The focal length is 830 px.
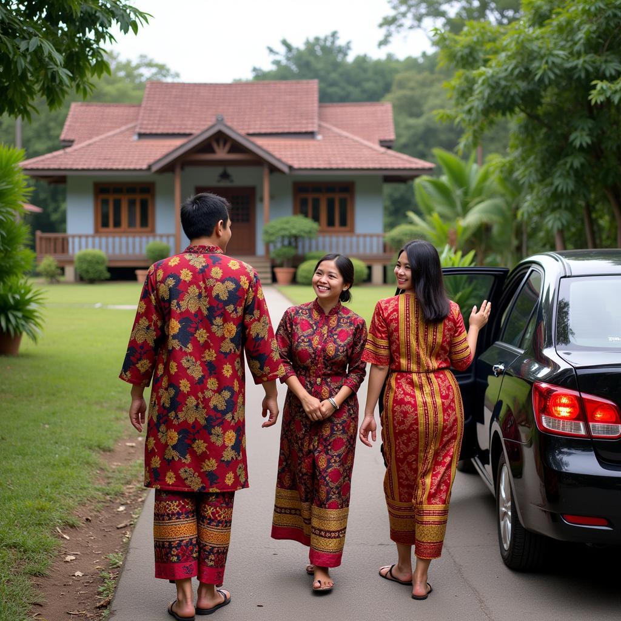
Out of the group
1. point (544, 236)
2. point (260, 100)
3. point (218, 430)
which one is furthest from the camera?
point (260, 100)

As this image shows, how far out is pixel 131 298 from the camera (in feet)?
75.5

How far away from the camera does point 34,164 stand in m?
28.7

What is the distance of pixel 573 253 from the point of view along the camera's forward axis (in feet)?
16.5

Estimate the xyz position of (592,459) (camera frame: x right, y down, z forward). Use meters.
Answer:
(1.29, 0.68, 3.79)

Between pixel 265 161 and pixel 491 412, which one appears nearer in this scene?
pixel 491 412

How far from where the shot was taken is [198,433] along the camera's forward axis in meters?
3.89

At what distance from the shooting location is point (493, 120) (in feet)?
42.9

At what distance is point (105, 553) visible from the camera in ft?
16.5

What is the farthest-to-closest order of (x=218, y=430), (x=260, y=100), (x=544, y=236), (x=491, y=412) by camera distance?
1. (x=260, y=100)
2. (x=544, y=236)
3. (x=491, y=412)
4. (x=218, y=430)

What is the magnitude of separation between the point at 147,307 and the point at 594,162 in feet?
34.1

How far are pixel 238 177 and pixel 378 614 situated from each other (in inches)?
1083

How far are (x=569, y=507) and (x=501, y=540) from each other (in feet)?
3.36

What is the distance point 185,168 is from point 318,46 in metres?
38.6

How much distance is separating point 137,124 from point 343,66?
3215 cm

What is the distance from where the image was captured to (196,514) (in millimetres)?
4000

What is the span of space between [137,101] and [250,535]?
51.7 meters

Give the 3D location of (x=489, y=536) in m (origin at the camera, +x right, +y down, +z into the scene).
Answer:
(1.12, 1.41, 5.18)

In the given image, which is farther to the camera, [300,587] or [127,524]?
[127,524]

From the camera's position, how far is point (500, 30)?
45.7ft

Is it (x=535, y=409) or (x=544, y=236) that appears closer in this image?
(x=535, y=409)

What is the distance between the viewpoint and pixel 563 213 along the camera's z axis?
12516 millimetres

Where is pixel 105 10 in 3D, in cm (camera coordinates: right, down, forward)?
(-179, -263, 725)
